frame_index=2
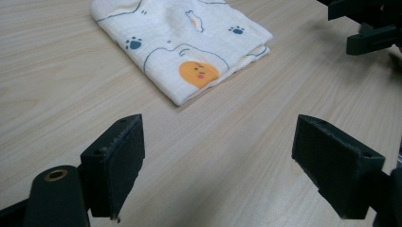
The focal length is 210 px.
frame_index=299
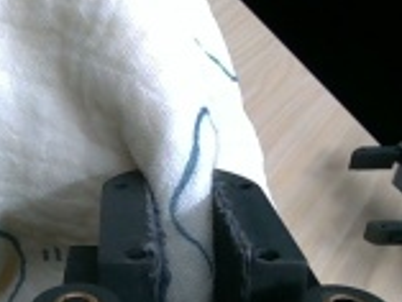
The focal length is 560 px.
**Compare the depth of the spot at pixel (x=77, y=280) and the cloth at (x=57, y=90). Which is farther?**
the cloth at (x=57, y=90)

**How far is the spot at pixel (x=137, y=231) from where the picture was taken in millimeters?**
83 mm

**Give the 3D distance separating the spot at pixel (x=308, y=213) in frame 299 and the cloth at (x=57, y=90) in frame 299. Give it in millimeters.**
414 mm

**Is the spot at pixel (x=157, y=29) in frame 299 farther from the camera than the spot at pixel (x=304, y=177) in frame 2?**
no

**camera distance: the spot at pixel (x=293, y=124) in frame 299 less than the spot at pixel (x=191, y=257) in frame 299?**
no

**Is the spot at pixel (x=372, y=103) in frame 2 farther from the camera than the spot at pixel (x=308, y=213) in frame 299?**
no

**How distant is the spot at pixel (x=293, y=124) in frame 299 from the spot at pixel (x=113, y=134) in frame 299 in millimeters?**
472 mm

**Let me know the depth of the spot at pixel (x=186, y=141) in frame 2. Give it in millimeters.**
152 mm

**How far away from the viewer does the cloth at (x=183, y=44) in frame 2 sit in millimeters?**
195 mm

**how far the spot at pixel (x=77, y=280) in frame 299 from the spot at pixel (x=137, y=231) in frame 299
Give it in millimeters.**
11 mm

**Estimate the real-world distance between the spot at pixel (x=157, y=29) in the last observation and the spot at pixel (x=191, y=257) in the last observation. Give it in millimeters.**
40 mm

